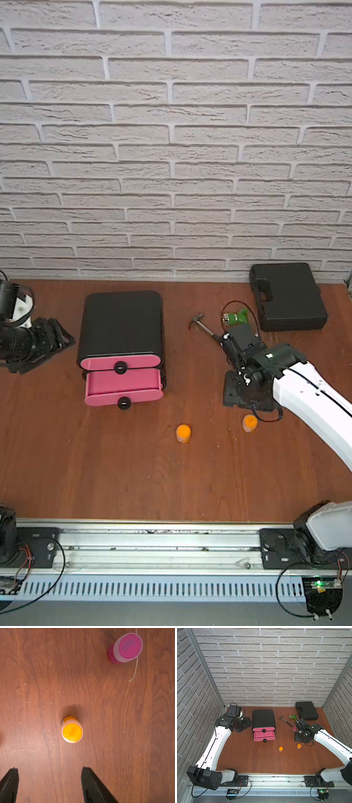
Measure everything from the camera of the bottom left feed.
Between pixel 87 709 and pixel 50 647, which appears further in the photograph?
pixel 87 709

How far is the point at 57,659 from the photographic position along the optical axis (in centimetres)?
19.3

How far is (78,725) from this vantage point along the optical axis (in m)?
0.190

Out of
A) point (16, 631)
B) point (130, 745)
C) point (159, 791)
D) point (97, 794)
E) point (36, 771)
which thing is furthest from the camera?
point (159, 791)

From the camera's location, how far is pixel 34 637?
176mm

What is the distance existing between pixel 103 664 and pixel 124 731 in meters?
0.117

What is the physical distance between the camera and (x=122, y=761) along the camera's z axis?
26.1cm

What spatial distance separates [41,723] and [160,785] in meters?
0.255

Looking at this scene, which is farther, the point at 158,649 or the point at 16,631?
the point at 158,649

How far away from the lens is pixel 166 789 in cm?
29.4

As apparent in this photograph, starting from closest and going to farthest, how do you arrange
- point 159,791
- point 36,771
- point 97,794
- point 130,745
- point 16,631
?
point 97,794 < point 16,631 < point 36,771 < point 130,745 < point 159,791

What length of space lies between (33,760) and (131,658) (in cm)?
22.9

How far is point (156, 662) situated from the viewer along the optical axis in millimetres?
235

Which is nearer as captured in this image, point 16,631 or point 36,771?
point 16,631

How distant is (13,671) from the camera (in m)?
0.178

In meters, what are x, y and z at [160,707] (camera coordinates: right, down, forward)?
(0.119, -0.014, 0.254)

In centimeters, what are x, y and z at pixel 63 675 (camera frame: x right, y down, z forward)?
(-4.1, -6.4, 20.1)

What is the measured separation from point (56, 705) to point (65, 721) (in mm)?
34

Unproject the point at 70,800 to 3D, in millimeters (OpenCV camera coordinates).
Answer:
(-38, 161, 255)

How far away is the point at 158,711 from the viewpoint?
0.254m

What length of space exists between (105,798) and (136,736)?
19.5 centimetres

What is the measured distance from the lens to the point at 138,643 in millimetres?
186

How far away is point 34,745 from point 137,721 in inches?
7.53
